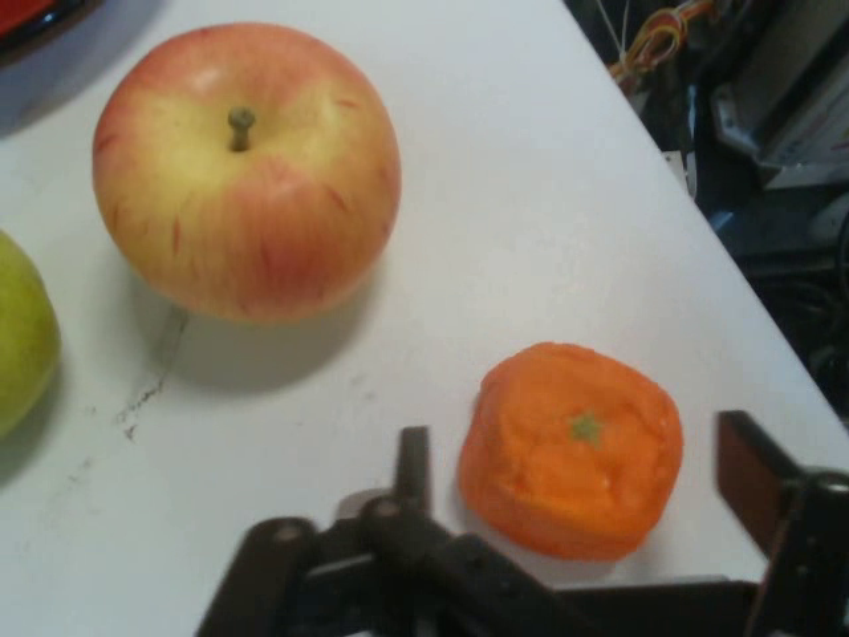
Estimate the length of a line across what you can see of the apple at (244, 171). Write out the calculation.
Physical size: about 7.2 cm
Edges: (93, 171), (399, 171)
Apparent size = 399 - 93 = 306 px
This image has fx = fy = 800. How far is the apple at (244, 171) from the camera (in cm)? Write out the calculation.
Distance from the camera = focal length * physical size / apparent size = 800 * 7.2 / 306 = 18.8 cm
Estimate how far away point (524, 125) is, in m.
0.276
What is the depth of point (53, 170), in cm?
26.6
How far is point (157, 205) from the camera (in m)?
0.181
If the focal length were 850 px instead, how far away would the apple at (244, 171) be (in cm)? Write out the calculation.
Distance from the camera = focal length * physical size / apparent size = 850 * 7.2 / 306 = 20.0 cm
